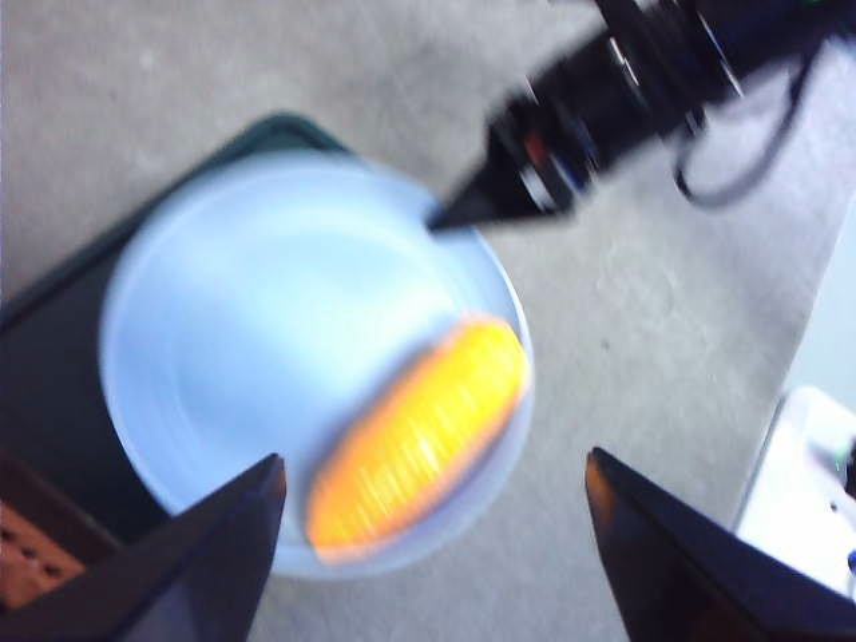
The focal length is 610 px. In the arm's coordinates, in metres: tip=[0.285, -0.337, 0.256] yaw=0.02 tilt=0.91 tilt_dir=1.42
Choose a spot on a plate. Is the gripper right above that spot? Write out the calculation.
Plate: pixel (268, 308)
Where the gripper would land: (346, 599)
Offset right in the image ≈ -0.056 m
Offset up in the image ≈ 0.130 m
Image right, in the arm's axes = (cos(yaw), sin(yaw)) = (cos(0.02), sin(0.02)) = (1.000, 0.020)
Image up, in the arm's axes = (-sin(yaw), cos(yaw)) = (-0.020, 1.000)
Move = offset right · image right + offset up · image up = -0.056 · (1.000, 0.020) + 0.130 · (-0.020, 1.000) = (-0.059, 0.129) m
Goal = tip + move = (0.285, -0.337) + (-0.059, 0.129) = (0.226, -0.208) m
Distance to move = √((-0.059)² + 0.129²) = 0.142 m
Lined up (within 0.02 m)? 0.142 ≥ 0.02, so no
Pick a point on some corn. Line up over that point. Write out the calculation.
Corn: pixel (416, 436)
Where the gripper would land: (346, 599)
Offset right in the image ≈ 0.024 m
Offset up in the image ≈ 0.070 m
Image right, in the arm's axes = (cos(yaw), sin(yaw)) = (cos(0.02), sin(0.02)) = (1.000, 0.020)
Image up, in the arm's axes = (-sin(yaw), cos(yaw)) = (-0.020, 1.000)
Move = offset right · image right + offset up · image up = 0.024 · (1.000, 0.020) + 0.070 · (-0.020, 1.000) = (0.023, 0.070) m
Goal = tip + move = (0.285, -0.337) + (0.023, 0.070) = (0.308, -0.267) m
Distance to move = √(0.023² + 0.070²) = 0.074 m
Already lined up (within 0.02 m)? 0.074 ≥ 0.02, so no
